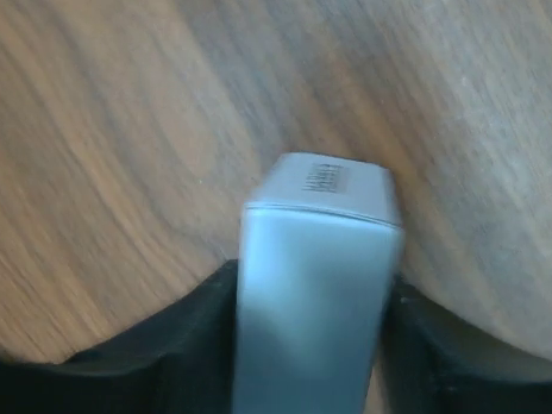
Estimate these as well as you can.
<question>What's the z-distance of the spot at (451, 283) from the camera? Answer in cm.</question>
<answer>15 centimeters.</answer>
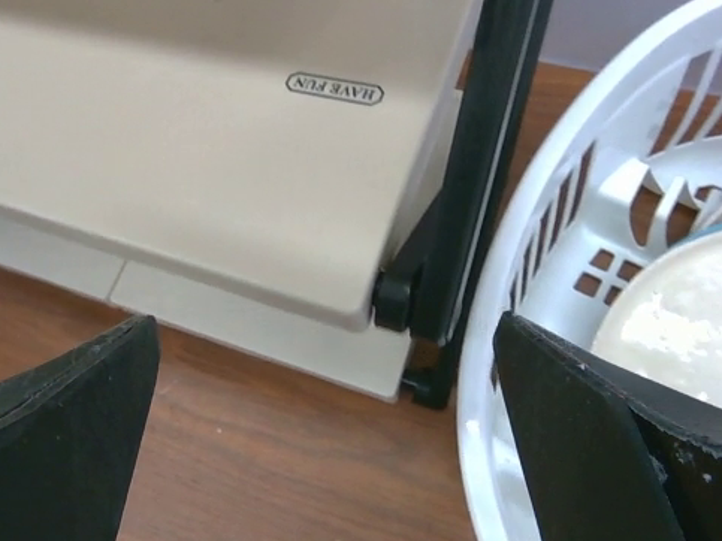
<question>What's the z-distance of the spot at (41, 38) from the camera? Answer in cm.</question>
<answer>26 centimeters.</answer>
